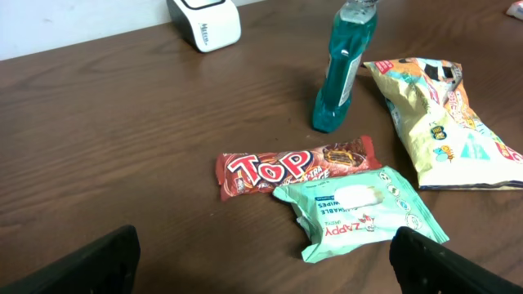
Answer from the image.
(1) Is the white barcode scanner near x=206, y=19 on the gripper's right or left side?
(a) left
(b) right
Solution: (a)
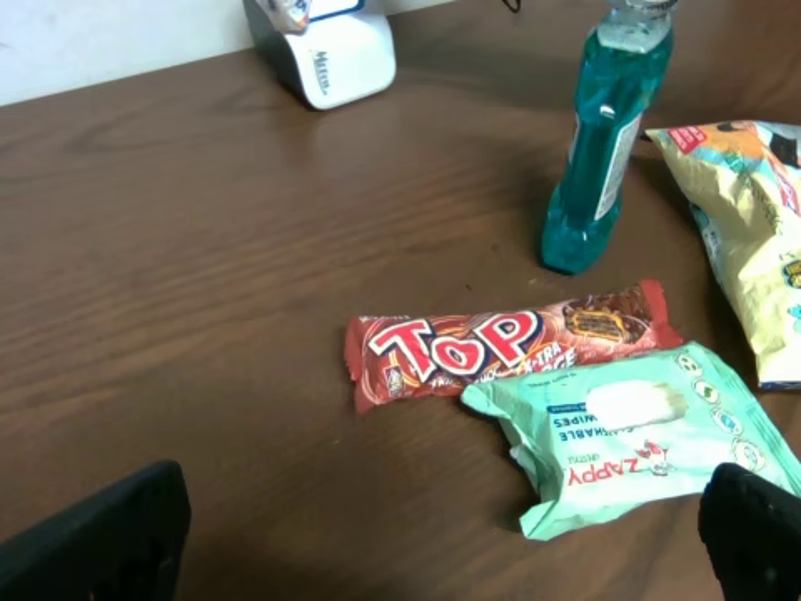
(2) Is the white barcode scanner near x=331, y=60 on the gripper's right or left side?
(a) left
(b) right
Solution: (a)
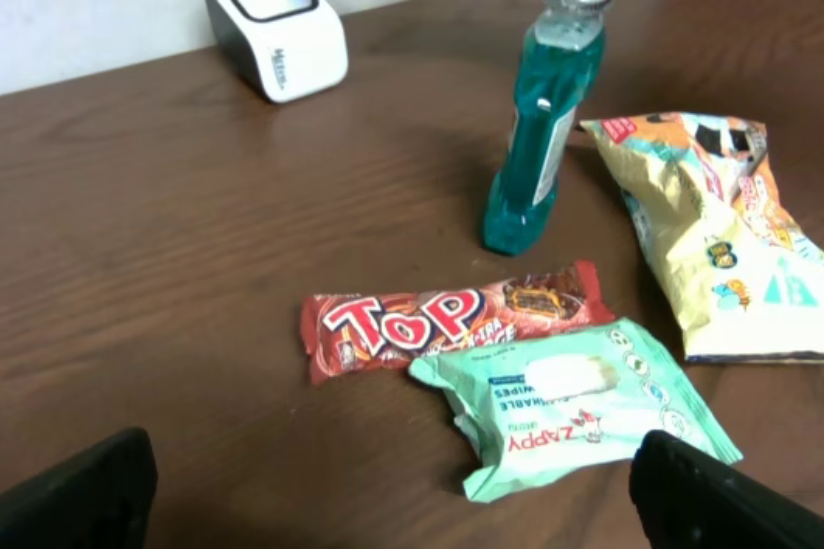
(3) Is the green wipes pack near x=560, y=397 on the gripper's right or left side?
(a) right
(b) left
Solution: (a)
